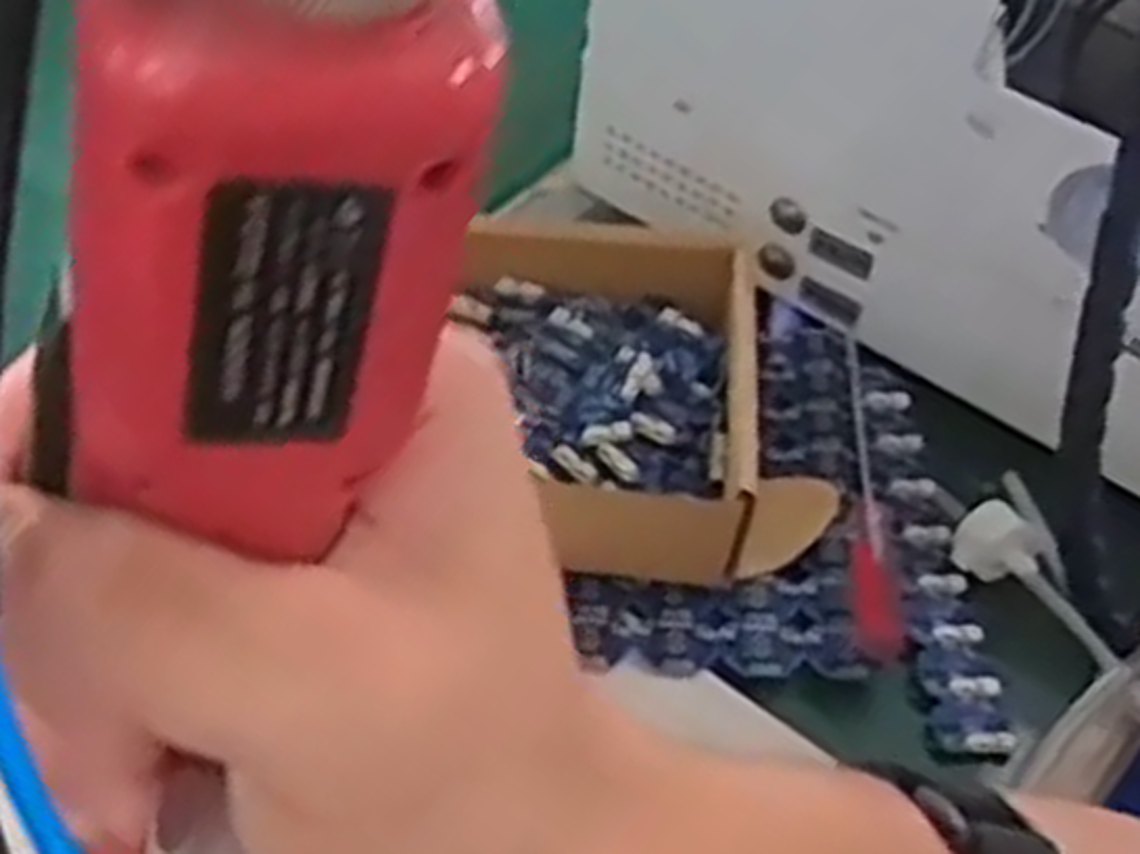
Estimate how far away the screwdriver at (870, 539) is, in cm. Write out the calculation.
Opposite edges: (846, 341), (894, 661)
True size parallel to the image plane ≈ 12.4 cm
Apparent size = √((894 - 846)² + (661 - 341)²) = 324 px
Focal length ≈ 1610 px
Distance from the camera = focal length × true size / apparent size = 1610 × 12.4 / 324 = 61.6 cm
